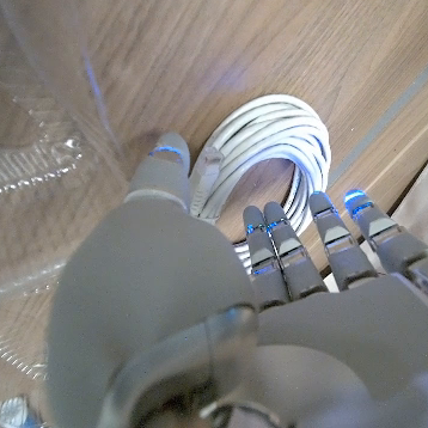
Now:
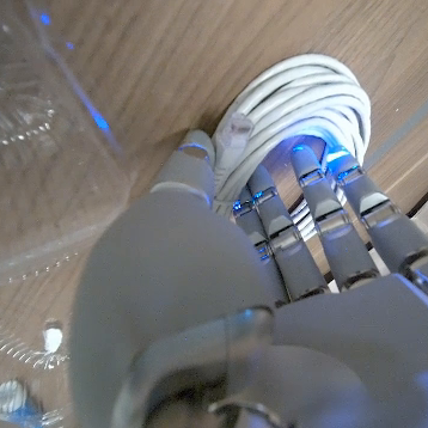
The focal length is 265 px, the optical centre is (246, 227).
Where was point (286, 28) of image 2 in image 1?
[240, 77]
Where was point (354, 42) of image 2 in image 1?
[301, 81]
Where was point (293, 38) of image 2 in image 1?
[247, 84]
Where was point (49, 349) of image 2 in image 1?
hidden
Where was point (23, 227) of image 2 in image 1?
[27, 251]
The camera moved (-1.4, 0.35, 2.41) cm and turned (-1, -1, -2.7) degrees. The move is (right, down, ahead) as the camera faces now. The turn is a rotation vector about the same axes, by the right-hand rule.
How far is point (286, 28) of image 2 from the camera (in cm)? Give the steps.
In image 1: (240, 77)
Lens distortion: small, but non-square pixels can throw off triangulation
Estimated depth ≈ 11.2 cm
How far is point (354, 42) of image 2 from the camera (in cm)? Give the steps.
In image 1: (301, 81)
Lens distortion: small, but non-square pixels can throw off triangulation
Estimated depth ≈ 13.3 cm
